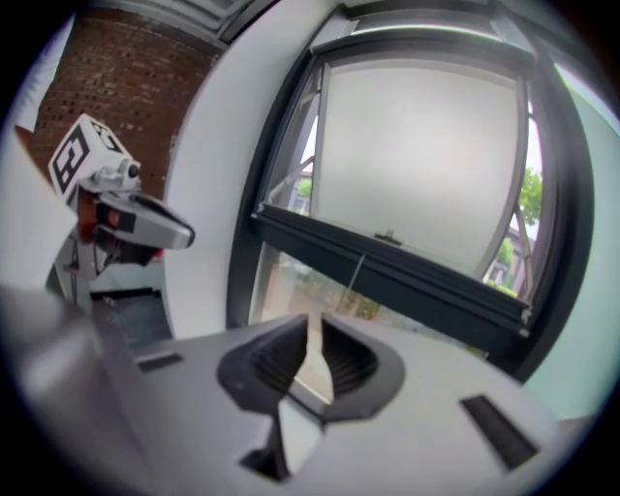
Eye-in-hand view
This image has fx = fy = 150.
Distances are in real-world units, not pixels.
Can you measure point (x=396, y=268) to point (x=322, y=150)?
61.4 centimetres.
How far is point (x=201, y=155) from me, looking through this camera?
33.0 centimetres.
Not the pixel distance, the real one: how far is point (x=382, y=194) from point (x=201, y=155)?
64.4 centimetres.
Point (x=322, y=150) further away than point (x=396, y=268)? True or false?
True.
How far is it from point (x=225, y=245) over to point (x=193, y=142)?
36.6 centimetres.
